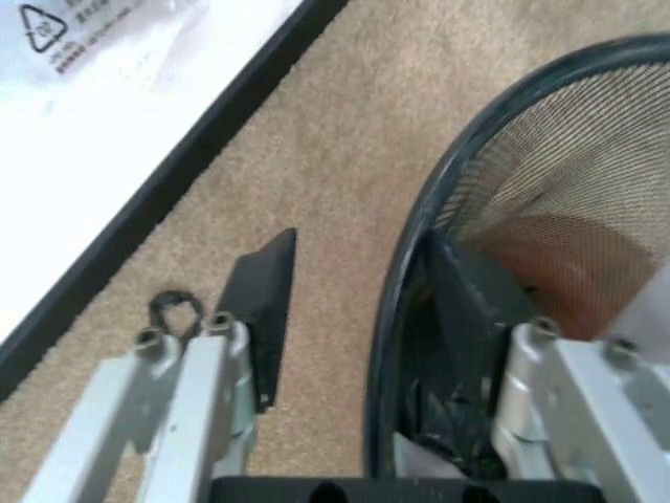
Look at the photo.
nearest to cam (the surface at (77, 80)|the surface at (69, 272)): the surface at (77, 80)
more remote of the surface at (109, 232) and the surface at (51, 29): the surface at (109, 232)
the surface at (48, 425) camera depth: 37.0 cm
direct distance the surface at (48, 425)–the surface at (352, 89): 45.3 cm
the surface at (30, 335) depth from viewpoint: 35.1 cm
